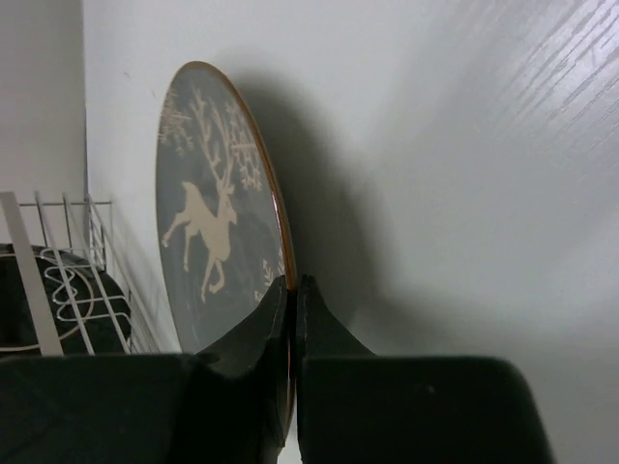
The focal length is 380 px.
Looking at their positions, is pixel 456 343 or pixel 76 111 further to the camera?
pixel 76 111

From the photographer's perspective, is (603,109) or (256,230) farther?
(256,230)

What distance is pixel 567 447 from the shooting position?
4.14 inches

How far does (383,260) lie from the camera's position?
0.139 metres

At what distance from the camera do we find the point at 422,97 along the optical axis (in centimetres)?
11.6

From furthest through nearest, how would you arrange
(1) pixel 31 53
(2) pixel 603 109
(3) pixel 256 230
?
(1) pixel 31 53
(3) pixel 256 230
(2) pixel 603 109

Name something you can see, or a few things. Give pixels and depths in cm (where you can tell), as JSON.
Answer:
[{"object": "dish rack", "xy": [25, 266]}, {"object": "deer plate", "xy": [208, 222], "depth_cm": 21.1}]

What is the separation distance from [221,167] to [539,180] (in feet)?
0.457

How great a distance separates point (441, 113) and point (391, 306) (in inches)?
2.68

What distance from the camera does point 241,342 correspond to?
8.2 centimetres

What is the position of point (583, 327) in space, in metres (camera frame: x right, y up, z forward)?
(0.069, -0.024, 0.096)

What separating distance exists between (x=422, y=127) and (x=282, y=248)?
0.060 meters

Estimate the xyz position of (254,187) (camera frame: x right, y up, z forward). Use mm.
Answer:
(-24, 20, 164)

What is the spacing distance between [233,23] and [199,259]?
0.416 feet

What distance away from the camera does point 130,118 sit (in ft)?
1.087

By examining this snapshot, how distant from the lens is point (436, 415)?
0.030 meters

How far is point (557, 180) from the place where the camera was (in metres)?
0.094

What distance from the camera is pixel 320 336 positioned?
0.086m
